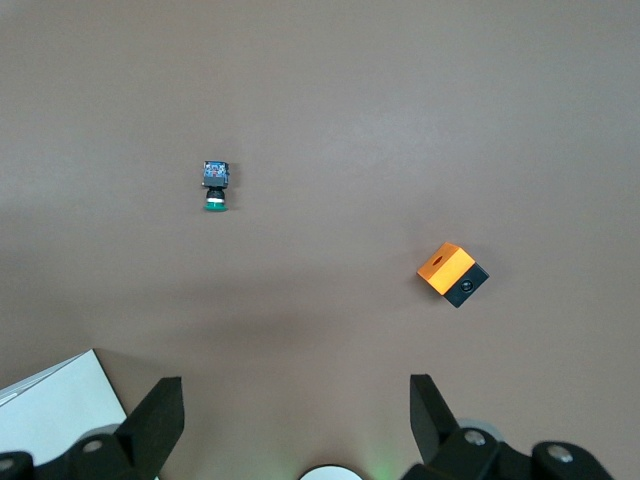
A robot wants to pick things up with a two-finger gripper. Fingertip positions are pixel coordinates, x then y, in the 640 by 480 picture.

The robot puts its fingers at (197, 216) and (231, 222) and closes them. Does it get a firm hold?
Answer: No

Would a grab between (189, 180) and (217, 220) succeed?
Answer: No

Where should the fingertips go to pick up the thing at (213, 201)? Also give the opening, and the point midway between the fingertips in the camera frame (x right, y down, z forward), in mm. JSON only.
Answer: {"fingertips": [[200, 184], [234, 188]], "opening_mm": 57, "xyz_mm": [-174, -92, 645]}

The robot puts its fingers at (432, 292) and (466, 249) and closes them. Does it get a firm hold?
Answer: Yes

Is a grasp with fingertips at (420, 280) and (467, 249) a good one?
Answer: Yes

